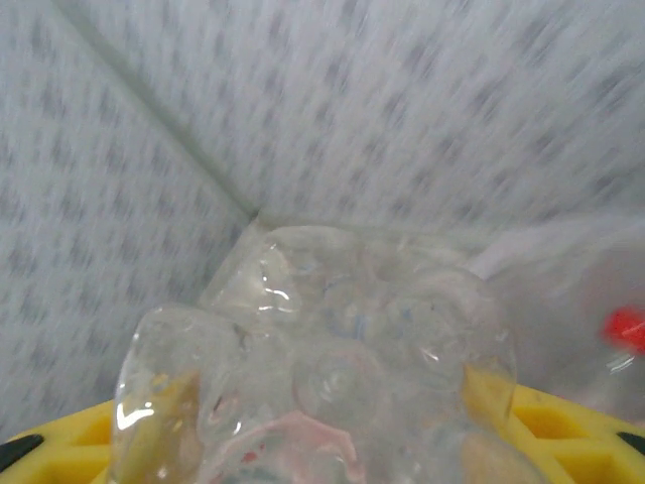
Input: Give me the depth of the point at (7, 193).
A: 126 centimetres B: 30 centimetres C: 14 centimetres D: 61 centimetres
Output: D: 61 centimetres
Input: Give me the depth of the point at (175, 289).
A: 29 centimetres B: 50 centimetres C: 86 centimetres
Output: C: 86 centimetres
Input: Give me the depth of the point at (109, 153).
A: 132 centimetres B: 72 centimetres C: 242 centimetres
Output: B: 72 centimetres
